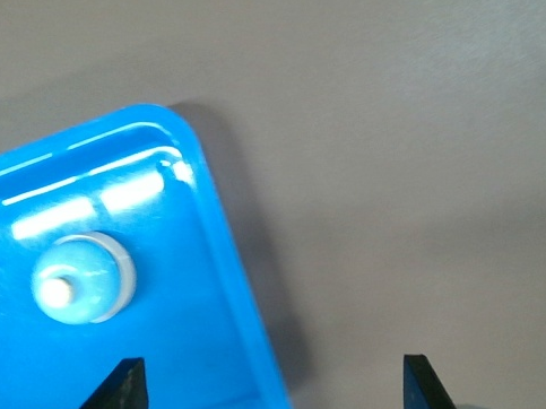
The range from the camera to the point at (x=375, y=66) is 0.276 meters.
In this image, the depth of the point at (x=245, y=49) is roughly 0.290 meters.
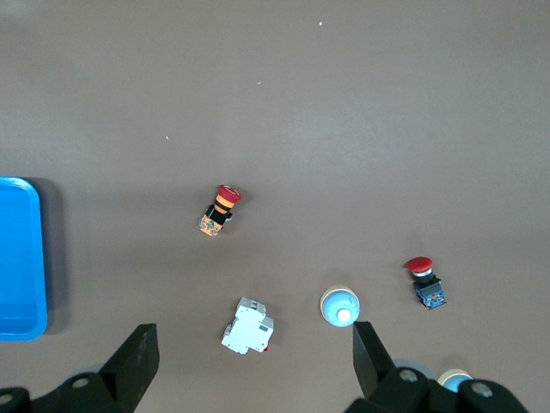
The range from the camera to the point at (x=399, y=147) is 0.525 meters.
In this image, the depth of the point at (x=443, y=63) is roughly 0.508 meters.
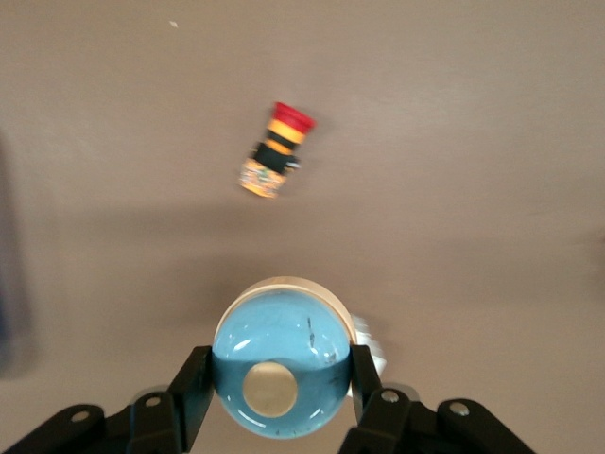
The range from the camera to the point at (x=165, y=114) is 0.327 meters.
In this image, the depth of the point at (x=39, y=319) is roughly 0.367 meters.
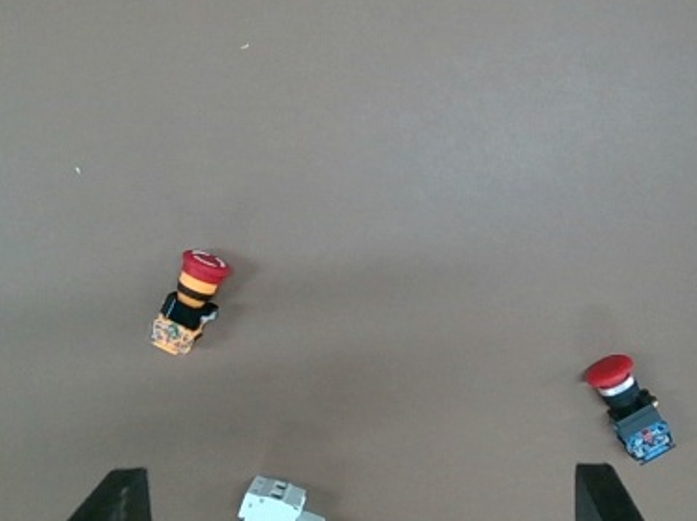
The range from the camera to the point at (x=494, y=473) is 0.584 meters.
In this image, the depth of the point at (x=645, y=204) is roughly 0.554 meters.
